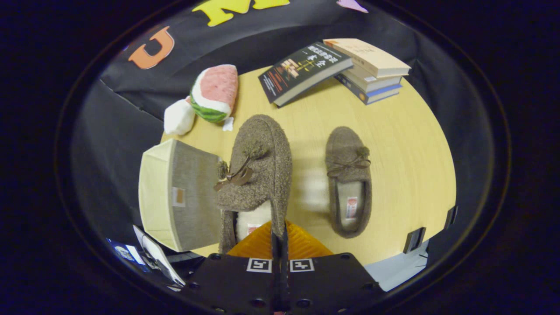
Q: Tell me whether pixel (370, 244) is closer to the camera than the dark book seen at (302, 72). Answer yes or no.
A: Yes.
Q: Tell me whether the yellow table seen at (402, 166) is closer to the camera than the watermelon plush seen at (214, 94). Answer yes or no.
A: Yes.
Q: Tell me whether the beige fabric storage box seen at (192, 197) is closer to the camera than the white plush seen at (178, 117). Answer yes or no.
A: Yes.
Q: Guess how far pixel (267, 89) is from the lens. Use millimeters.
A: ~361mm.
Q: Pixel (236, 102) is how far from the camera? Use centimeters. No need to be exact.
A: ~43cm.
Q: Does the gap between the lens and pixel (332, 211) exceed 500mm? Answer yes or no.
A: No.
